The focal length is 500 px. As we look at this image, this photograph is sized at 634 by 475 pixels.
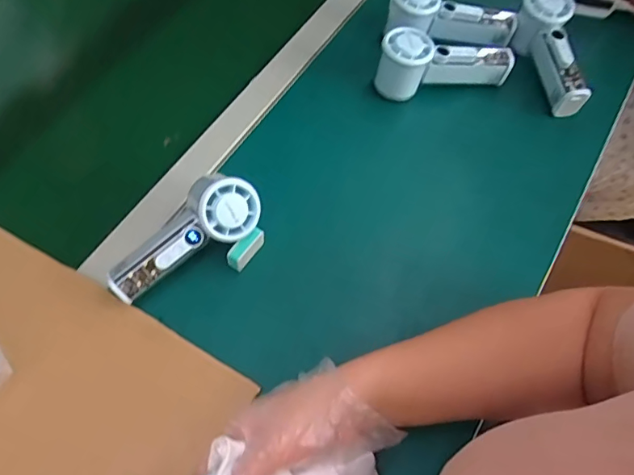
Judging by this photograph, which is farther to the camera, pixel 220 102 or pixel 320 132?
pixel 220 102

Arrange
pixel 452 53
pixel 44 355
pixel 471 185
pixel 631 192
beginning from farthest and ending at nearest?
pixel 631 192 → pixel 471 185 → pixel 452 53 → pixel 44 355

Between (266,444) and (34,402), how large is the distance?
0.221 metres

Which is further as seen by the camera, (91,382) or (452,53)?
(452,53)

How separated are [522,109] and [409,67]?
0.151 meters

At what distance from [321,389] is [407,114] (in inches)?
14.92

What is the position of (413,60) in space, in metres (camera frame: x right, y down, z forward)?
(0.102, -0.188, 0.552)

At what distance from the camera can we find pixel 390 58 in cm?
55.8

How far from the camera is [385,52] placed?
560 mm

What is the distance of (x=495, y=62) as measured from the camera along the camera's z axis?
1.943 feet

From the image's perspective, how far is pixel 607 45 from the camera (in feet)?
2.283

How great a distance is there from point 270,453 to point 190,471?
95 millimetres

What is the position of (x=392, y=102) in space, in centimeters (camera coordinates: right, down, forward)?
(8.8, -15.8, 60.8)

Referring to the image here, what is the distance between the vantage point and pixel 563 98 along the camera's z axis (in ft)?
1.895

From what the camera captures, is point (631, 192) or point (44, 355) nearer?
point (44, 355)

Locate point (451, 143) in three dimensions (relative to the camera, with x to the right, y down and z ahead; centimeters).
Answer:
(16.1, -11.1, 61.9)

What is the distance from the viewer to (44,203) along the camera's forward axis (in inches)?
52.30

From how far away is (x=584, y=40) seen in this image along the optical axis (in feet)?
2.284

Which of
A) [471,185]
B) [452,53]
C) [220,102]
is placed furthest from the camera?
[220,102]

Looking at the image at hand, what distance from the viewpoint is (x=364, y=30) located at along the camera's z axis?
0.655 m

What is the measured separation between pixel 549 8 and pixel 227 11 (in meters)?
0.821

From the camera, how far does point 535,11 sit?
0.608 metres

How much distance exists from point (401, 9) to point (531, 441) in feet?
1.611
